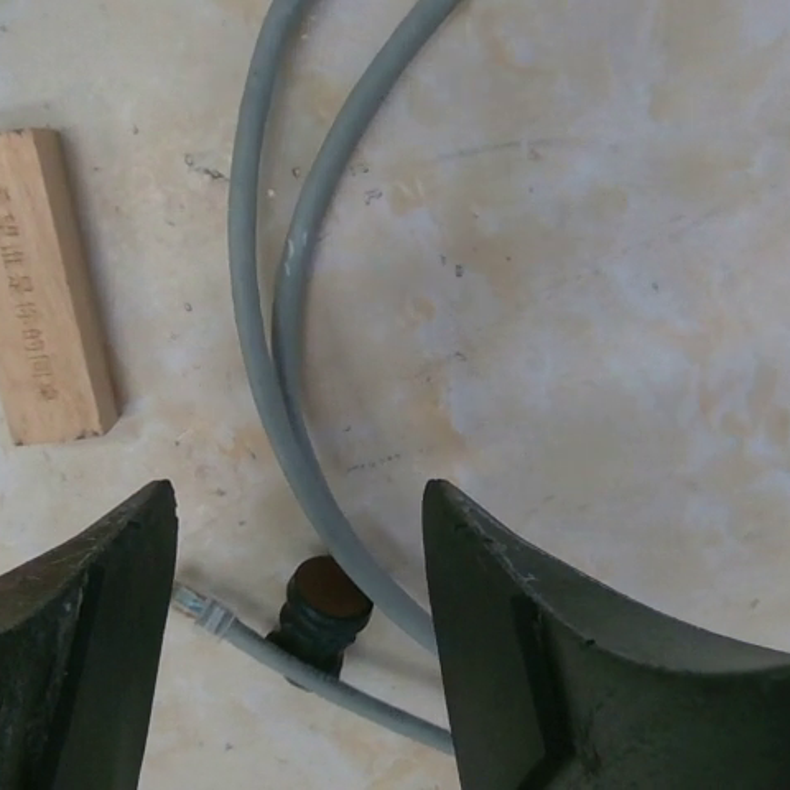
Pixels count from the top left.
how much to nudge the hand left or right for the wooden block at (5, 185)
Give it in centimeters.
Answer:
6.7 centimeters left.
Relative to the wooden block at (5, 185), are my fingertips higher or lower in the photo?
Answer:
Lower.
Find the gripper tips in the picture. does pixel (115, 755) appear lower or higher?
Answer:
Lower.
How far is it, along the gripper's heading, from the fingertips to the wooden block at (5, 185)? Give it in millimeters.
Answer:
62 millimeters.
